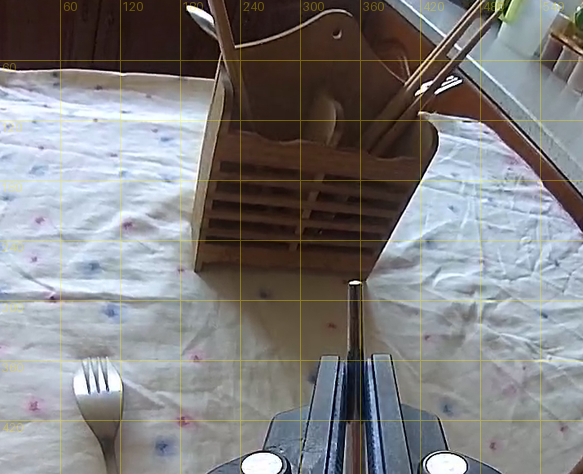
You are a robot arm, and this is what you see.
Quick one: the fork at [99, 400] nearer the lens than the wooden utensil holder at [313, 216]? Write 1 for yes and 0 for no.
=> 1
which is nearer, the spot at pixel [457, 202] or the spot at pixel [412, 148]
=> spot at pixel [412, 148]
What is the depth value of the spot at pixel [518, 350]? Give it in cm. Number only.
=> 38.7
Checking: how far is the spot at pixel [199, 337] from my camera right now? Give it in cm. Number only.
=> 32.0
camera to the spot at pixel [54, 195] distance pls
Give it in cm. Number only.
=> 37.6
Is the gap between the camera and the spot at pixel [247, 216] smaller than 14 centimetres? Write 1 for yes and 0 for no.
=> 0
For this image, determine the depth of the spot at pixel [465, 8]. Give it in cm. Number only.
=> 135.2
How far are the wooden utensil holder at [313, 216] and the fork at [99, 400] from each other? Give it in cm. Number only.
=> 18.6
